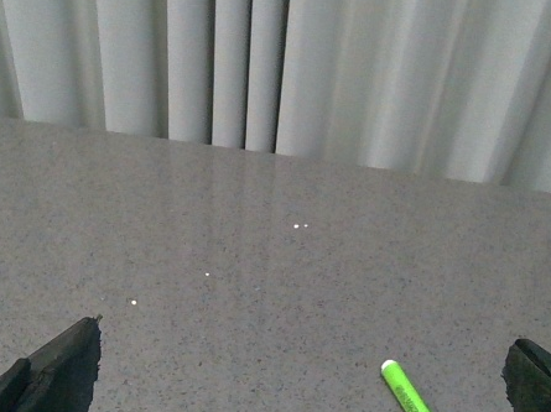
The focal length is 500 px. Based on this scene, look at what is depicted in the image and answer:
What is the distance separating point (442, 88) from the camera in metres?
0.68

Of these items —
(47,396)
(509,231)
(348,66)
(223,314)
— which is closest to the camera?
(47,396)

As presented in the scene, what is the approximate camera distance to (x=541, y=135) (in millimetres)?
688

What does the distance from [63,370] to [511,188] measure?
2.313ft

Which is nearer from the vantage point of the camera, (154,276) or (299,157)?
(154,276)

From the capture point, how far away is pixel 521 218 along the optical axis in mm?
615

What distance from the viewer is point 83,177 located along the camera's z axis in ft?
2.09

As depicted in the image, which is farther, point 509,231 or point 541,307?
point 509,231

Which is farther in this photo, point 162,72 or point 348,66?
point 162,72

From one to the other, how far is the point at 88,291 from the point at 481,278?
385mm

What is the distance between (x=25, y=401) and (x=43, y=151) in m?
0.70

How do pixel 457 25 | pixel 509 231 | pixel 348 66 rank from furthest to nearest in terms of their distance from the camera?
pixel 348 66
pixel 457 25
pixel 509 231

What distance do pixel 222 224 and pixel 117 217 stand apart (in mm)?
121

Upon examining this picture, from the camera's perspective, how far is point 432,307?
1.508 feet

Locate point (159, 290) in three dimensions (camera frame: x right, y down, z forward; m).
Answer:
(-0.109, 0.079, 0.453)

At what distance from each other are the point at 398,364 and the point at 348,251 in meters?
0.17

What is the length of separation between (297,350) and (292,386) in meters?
0.04

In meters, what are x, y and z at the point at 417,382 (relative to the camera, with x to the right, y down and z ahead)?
(0.110, 0.137, 0.379)

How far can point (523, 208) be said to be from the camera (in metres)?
0.64

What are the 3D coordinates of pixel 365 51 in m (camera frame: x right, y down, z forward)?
(0.120, -0.205, 0.674)

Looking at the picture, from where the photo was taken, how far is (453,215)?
611 millimetres

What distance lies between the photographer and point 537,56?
0.62 metres

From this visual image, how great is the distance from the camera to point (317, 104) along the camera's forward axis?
0.71 m
